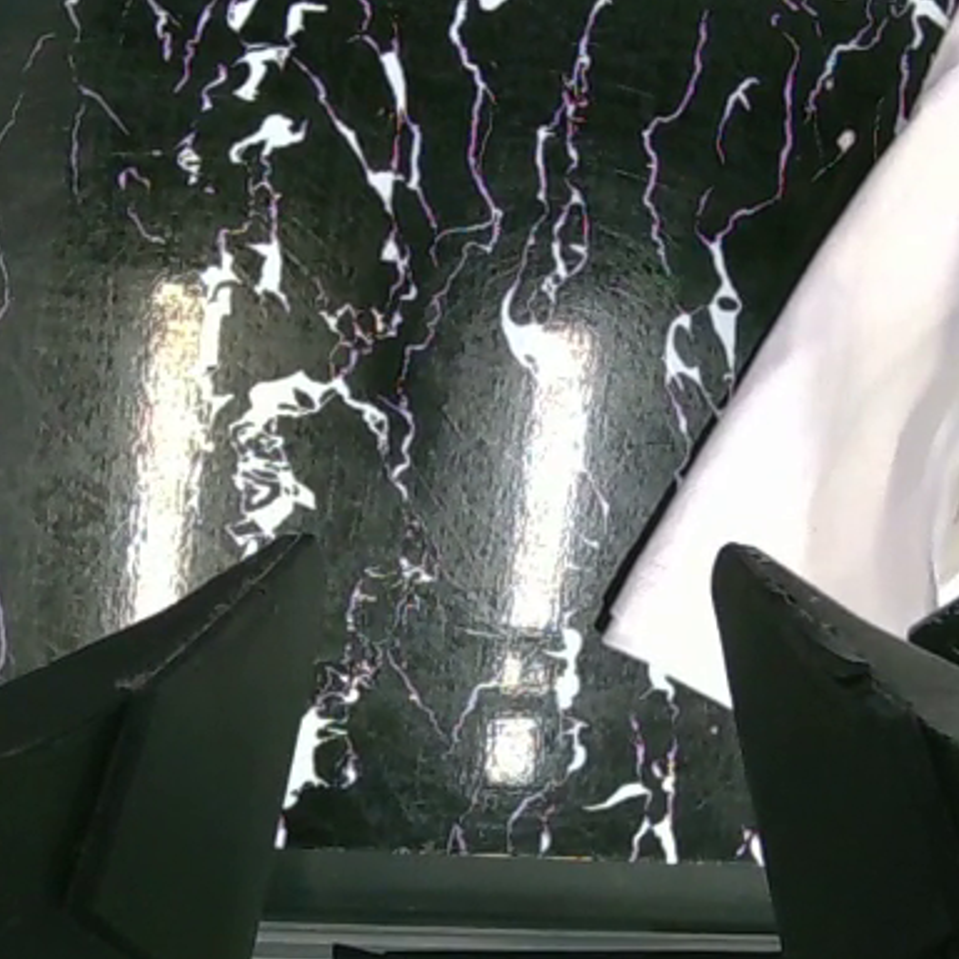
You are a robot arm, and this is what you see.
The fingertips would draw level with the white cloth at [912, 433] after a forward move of 13 centimetres.
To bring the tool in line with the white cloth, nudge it right.
